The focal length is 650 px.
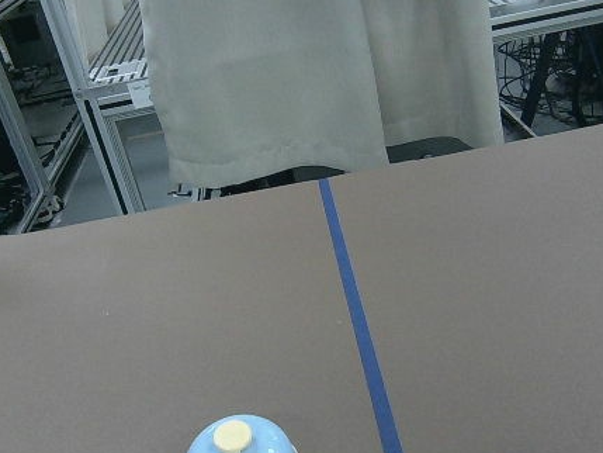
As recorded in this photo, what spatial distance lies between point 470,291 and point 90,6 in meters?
1.200

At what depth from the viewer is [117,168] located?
126.3cm

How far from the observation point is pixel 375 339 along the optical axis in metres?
0.449

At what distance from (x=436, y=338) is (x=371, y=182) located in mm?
230

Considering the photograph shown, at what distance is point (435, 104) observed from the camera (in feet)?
4.063

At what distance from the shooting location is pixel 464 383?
0.403 meters

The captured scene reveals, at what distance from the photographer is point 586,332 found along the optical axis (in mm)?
420

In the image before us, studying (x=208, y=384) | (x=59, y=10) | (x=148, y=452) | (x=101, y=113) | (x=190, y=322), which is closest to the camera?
(x=148, y=452)

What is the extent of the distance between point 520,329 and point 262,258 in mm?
221

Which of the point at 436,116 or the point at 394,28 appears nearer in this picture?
the point at 394,28

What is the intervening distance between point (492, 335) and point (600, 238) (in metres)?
0.135

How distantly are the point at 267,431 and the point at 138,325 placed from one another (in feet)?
0.653

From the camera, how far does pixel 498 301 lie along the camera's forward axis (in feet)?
1.510

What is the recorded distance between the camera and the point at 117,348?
1.611 feet

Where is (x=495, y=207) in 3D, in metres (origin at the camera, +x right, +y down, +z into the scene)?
(0.165, -0.016, 0.560)

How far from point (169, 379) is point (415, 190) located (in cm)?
28.8

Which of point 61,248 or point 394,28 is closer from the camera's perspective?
point 61,248

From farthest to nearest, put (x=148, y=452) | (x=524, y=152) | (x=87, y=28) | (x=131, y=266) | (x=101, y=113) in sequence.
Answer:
(x=87, y=28) > (x=101, y=113) > (x=524, y=152) > (x=131, y=266) > (x=148, y=452)

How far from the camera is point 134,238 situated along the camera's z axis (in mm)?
627

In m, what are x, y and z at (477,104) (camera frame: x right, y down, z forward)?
(0.308, -0.214, 1.149)

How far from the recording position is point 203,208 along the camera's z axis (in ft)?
2.137

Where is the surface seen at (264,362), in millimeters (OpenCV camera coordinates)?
(-25, 93, 450)

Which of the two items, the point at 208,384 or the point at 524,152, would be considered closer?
the point at 208,384
